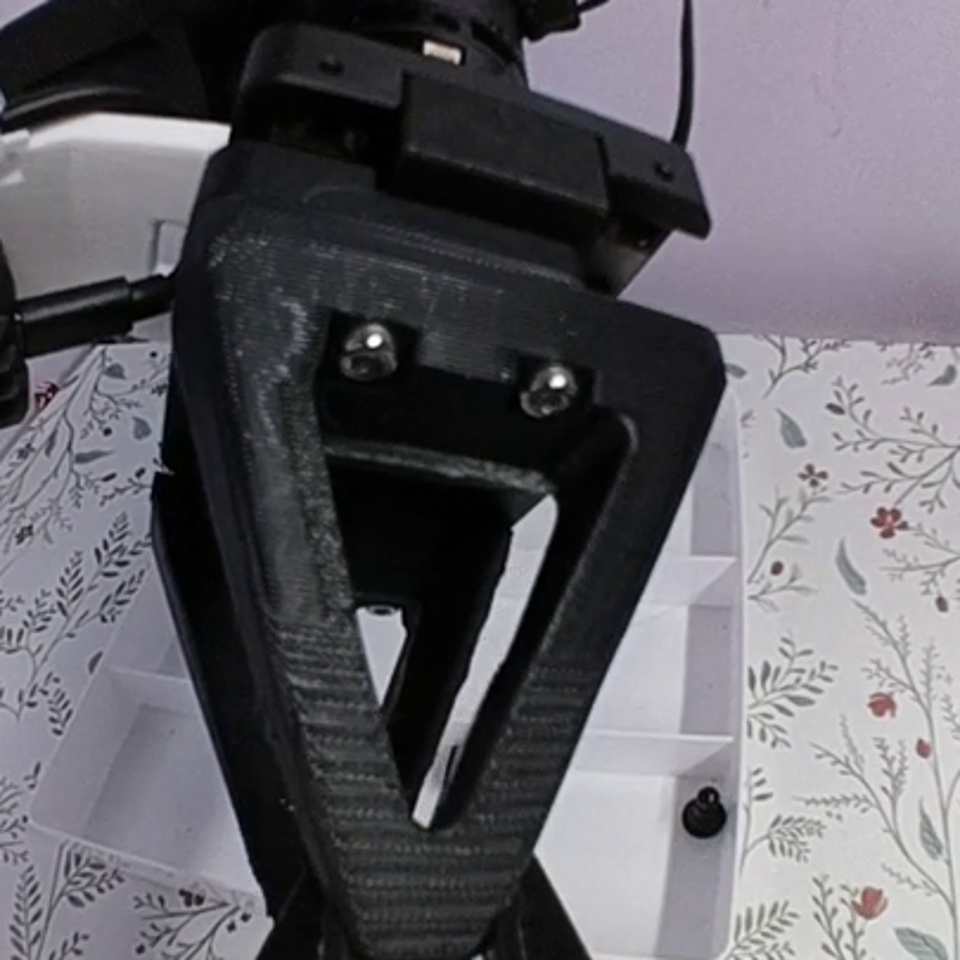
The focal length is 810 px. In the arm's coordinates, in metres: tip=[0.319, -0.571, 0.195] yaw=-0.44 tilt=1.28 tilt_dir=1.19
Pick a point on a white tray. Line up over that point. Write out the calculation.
White tray: pixel (129, 788)
Where the gripper would land: (422, 883)
Gap right in the image ≈ -0.170 m
Gap up in the image ≈ 0.110 m
Image right, in the arm's axes = (cos(yaw), sin(yaw)) = (cos(-0.44), sin(-0.44)) = (0.905, -0.426)
Image up, in the arm's axes = (-sin(yaw), cos(yaw)) = (0.426, 0.905)
Move = gap right × image right + gap up × image up = -0.170 × (0.905, -0.426) + 0.110 × (0.426, 0.905) = (-0.107, 0.172) m
New position = tip + move = (0.319, -0.571) + (-0.107, 0.172) = (0.212, -0.399) m
Length of the move = √((-0.107)² + 0.172²) = 0.203 m
Lined up before the move (within 0.02 m)? 0.203 ≥ 0.02, so no
